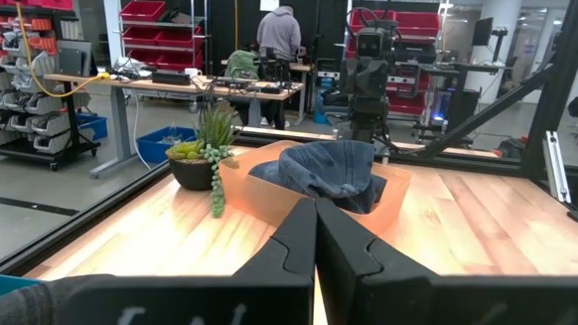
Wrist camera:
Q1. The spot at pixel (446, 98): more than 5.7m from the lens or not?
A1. No.

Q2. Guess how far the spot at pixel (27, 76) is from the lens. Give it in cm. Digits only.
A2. 241.6

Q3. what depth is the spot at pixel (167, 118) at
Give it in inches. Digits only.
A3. 153.4

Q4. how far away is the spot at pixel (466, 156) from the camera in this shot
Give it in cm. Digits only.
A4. 76.0

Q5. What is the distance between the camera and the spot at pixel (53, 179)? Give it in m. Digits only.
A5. 2.559

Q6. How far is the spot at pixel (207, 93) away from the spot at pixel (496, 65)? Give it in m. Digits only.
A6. 3.167

